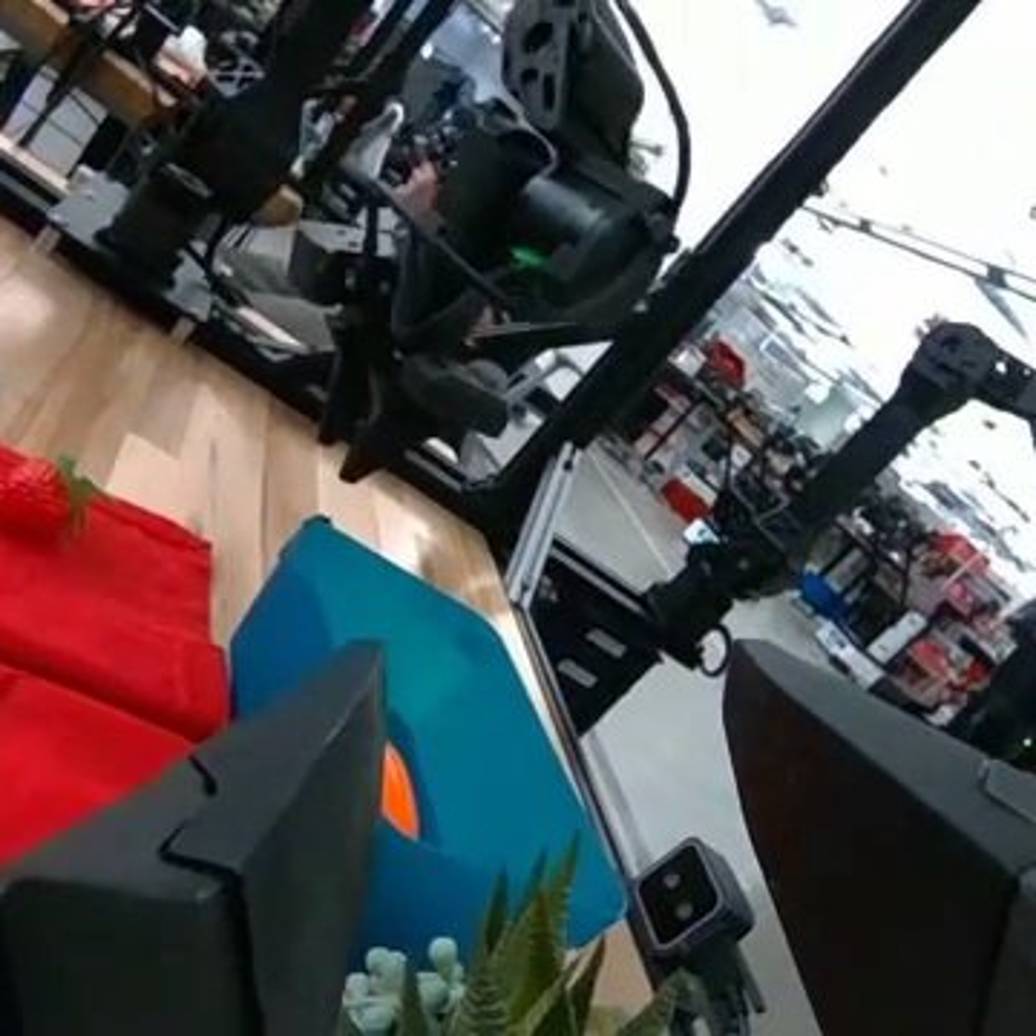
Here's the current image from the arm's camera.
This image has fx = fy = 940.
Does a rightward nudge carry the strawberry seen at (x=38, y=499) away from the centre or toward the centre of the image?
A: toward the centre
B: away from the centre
A: toward the centre

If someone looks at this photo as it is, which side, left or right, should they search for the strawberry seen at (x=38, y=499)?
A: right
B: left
B: left

